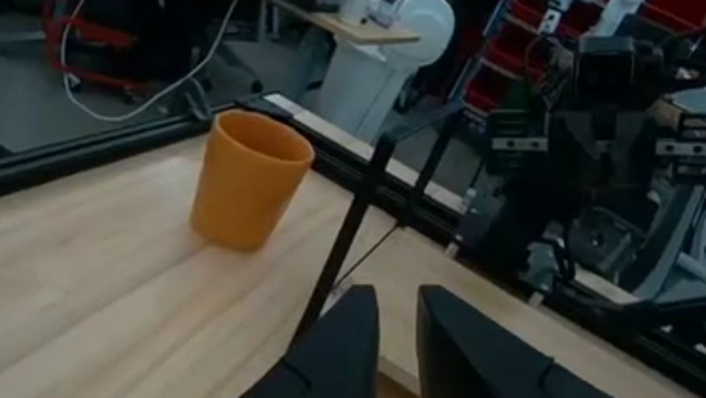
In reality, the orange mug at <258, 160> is 8 cm wide.
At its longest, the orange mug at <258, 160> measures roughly 12 cm.
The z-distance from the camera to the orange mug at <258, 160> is 48 cm.
